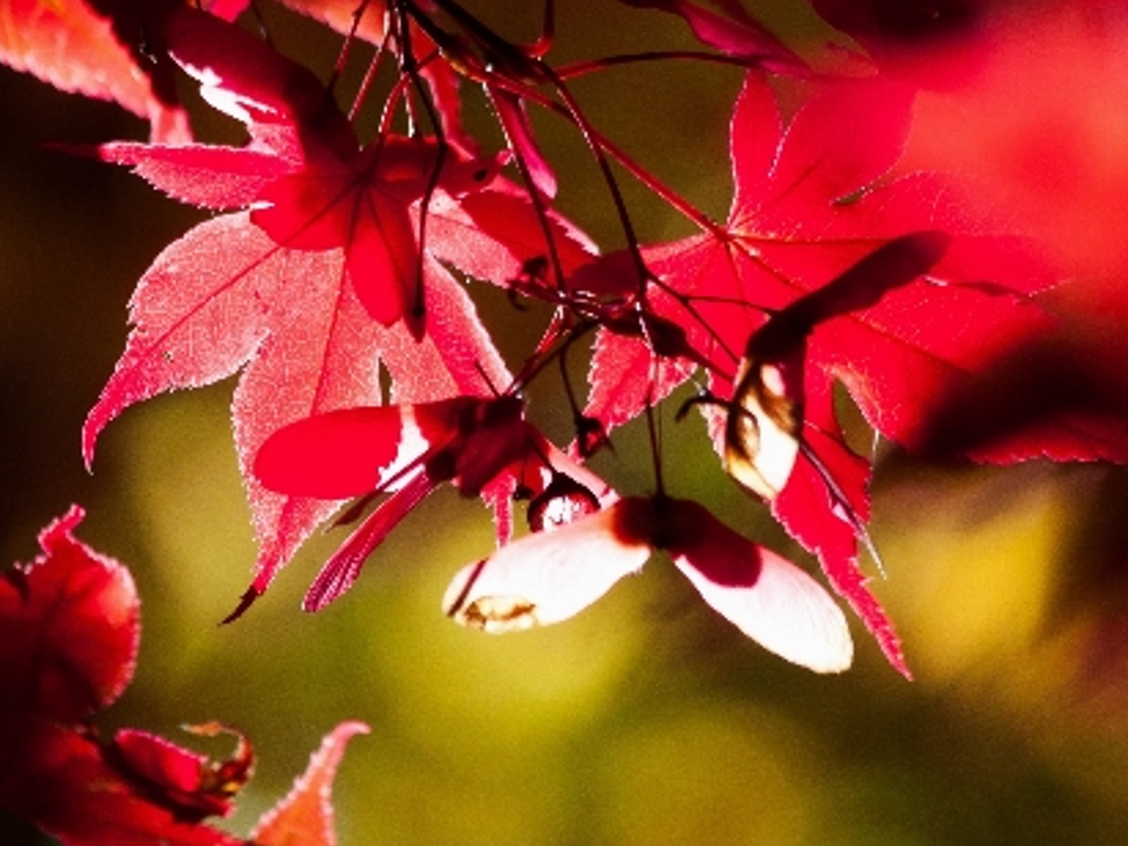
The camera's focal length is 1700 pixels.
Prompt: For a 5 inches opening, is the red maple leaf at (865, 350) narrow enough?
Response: Yep

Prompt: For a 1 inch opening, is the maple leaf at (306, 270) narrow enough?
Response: Nope

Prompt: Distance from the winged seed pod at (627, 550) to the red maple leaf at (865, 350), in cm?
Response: 3.5 centimeters

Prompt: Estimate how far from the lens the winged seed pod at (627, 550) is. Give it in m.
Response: 0.137 meters

